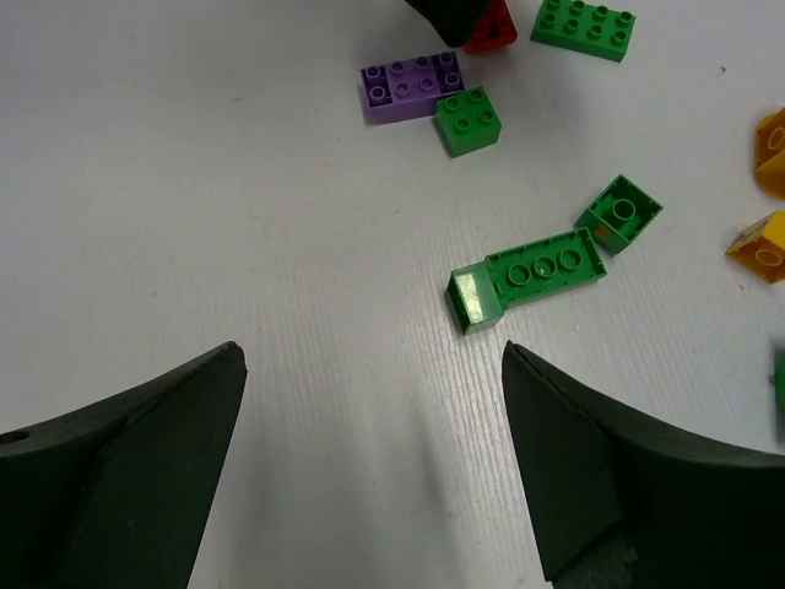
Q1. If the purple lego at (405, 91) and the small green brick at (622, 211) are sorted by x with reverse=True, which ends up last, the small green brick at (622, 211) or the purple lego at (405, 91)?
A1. the purple lego

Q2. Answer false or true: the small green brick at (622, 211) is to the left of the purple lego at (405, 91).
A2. false

